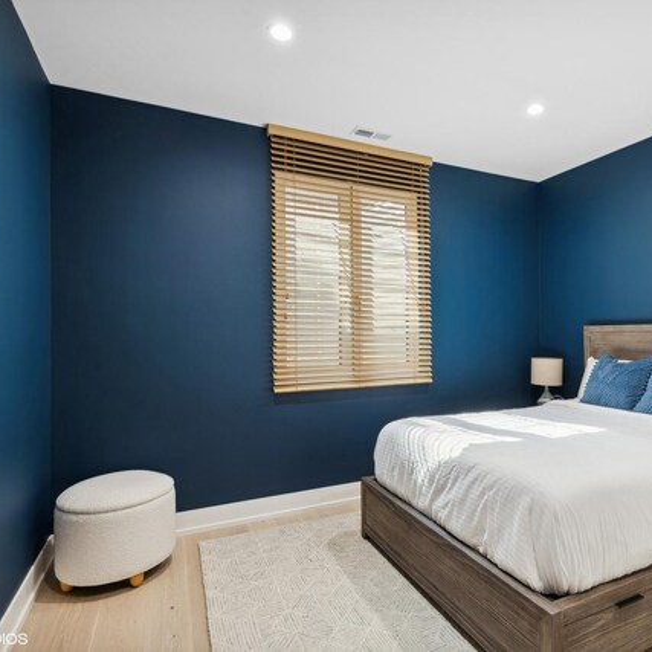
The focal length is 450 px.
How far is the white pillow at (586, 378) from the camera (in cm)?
363.0
